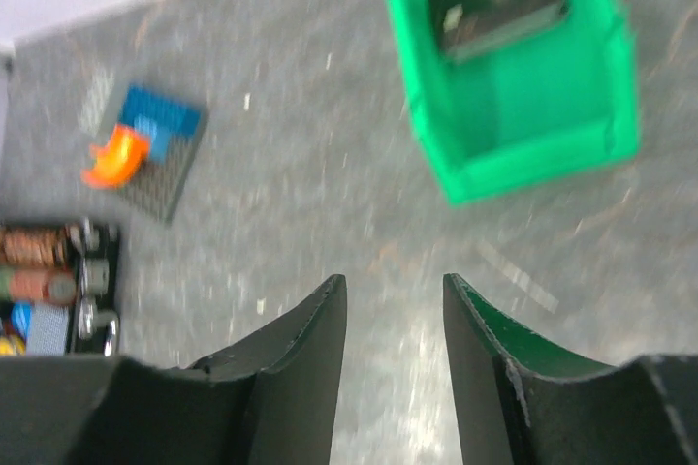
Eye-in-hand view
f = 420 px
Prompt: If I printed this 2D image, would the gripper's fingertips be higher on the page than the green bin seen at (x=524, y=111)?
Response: No.

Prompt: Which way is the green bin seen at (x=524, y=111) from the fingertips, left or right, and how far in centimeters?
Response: Right: 9.3 cm.

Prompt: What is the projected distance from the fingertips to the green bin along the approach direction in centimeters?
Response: 17.9 cm.

